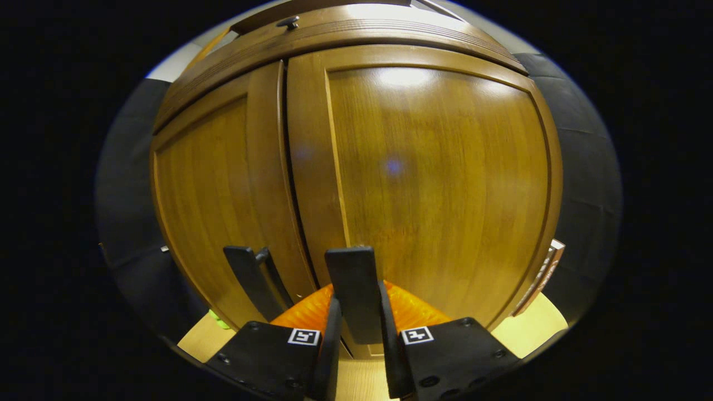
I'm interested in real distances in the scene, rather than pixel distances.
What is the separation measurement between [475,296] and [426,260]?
12.1 centimetres

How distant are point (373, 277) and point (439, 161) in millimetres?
102

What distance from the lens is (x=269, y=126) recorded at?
0.110 metres

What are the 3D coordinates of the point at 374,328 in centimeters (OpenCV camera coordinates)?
(1.3, 11.3, 11.1)

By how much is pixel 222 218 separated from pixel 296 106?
13.9cm

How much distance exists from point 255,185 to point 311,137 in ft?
0.208

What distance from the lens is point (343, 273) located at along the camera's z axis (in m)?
0.106

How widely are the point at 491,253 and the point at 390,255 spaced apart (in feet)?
0.366

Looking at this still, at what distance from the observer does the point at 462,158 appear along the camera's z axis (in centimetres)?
11.6

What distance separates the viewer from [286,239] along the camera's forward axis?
0.454 feet

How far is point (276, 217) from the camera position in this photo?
5.25 inches

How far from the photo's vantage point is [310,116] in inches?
4.20

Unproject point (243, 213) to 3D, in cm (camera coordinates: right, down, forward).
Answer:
(-10.4, 0.9, 13.8)

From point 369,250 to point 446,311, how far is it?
0.593 ft

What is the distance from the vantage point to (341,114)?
0.112 metres

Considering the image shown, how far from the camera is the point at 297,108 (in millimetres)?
106

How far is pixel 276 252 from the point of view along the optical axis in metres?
0.143

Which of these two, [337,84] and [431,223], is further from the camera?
[431,223]

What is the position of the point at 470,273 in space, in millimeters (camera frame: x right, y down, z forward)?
(121, 84, 150)

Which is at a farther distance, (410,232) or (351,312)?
(410,232)
